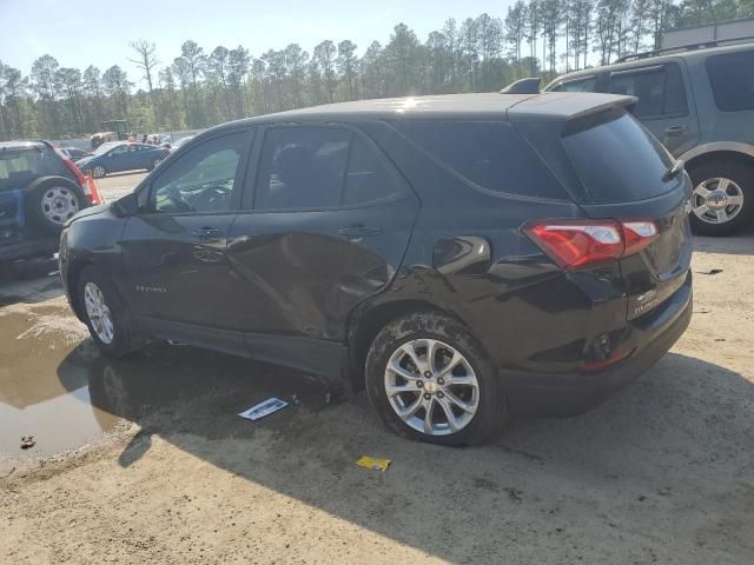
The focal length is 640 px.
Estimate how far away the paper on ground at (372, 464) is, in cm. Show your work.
Edge pixels: (357, 460), (390, 465)
True size ≈ 17.1 cm
Size in pixels = √((390 − 357)² + (465 − 460)²) = 33 px
Depth = focal length × true size / size in pixels = 640 × 17.1 / 33 = 331.6 cm
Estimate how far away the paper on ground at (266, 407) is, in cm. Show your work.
Edge pixels: (243, 418), (283, 400)
True size ≈ 27.6 cm
Size in pixels = √((283 − 243)² + (418 − 400)²) = 44 px
Depth = focal length × true size / size in pixels = 640 × 27.6 / 44 = 401.5 cm
